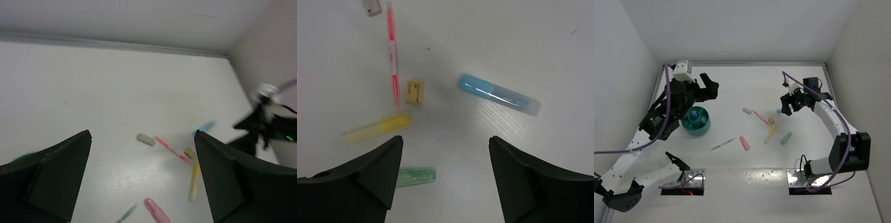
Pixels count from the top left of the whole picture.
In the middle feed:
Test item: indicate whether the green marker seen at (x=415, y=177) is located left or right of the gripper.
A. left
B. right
A

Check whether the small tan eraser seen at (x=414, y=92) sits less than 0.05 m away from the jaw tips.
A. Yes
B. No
B

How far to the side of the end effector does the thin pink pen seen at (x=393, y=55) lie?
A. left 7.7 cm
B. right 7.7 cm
A

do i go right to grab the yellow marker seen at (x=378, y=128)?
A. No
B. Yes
A

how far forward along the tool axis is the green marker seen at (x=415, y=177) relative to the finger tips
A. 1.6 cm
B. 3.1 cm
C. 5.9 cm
B

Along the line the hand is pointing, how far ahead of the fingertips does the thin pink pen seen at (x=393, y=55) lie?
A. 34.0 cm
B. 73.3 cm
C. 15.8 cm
C

